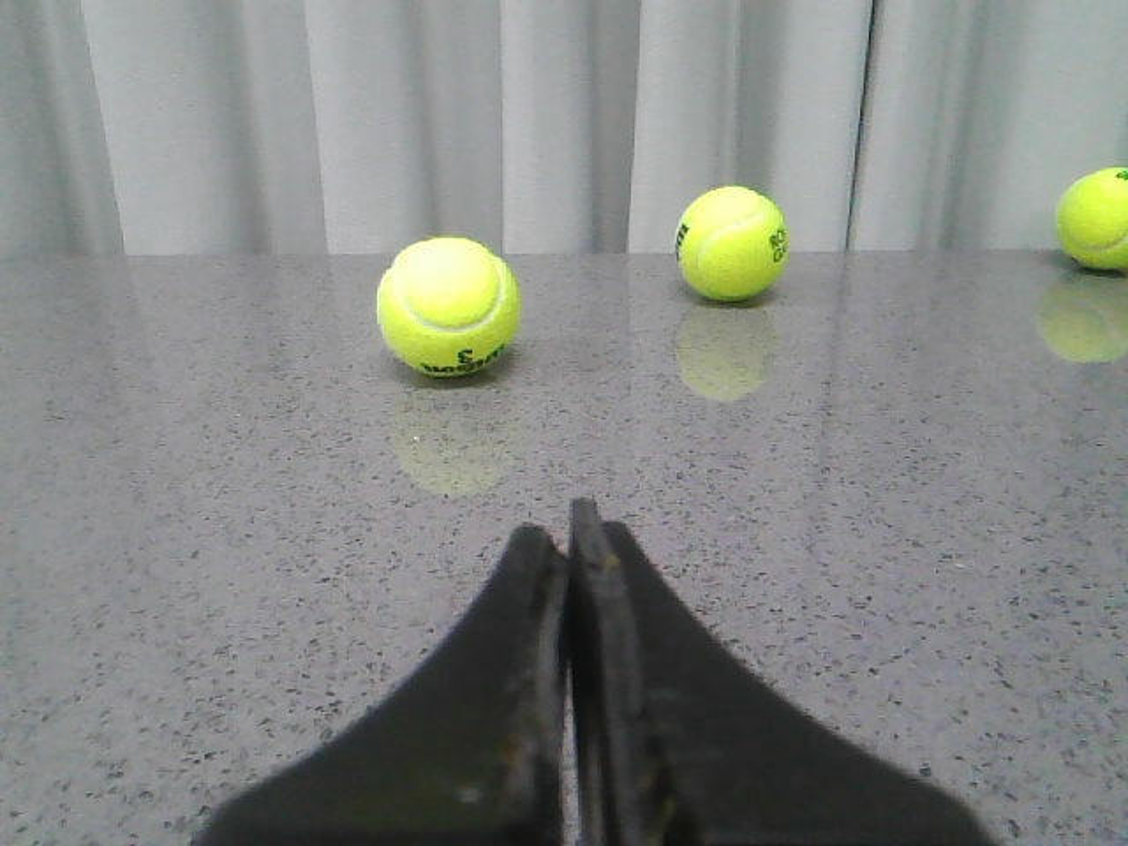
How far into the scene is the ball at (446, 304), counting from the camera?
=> 399 millimetres
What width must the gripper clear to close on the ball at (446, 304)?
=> 70 millimetres
